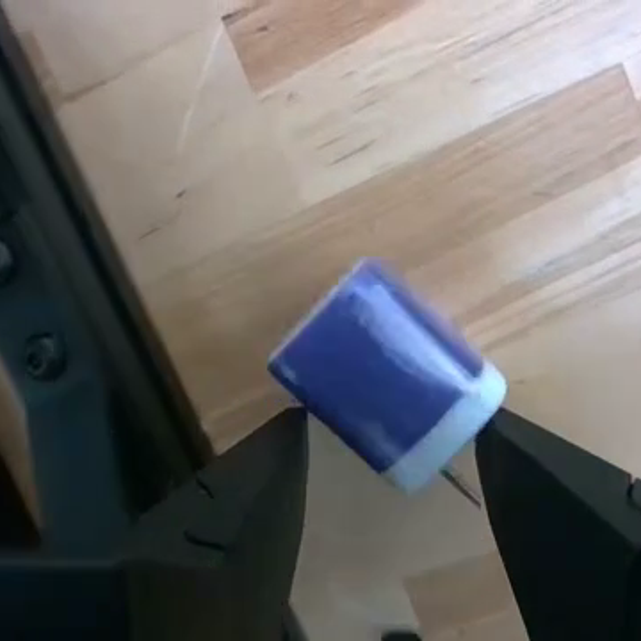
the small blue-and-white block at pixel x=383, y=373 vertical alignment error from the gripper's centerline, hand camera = Up: 2 centimetres
